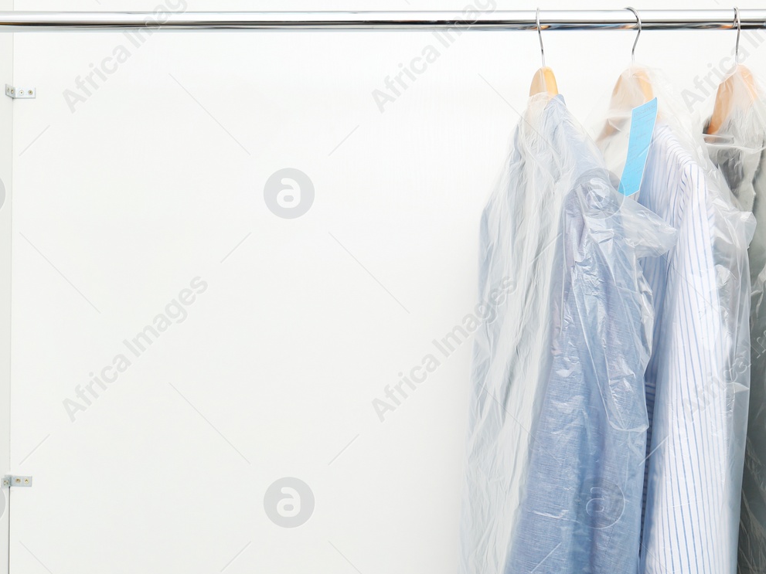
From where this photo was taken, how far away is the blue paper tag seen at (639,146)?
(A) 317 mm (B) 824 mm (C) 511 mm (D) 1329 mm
B
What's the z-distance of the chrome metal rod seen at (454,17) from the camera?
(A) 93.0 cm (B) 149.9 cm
A
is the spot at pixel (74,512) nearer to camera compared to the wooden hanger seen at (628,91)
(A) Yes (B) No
B
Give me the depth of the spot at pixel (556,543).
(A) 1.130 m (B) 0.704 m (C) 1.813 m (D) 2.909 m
B
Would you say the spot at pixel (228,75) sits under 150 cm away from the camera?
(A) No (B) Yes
B
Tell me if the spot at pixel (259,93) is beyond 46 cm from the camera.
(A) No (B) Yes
B
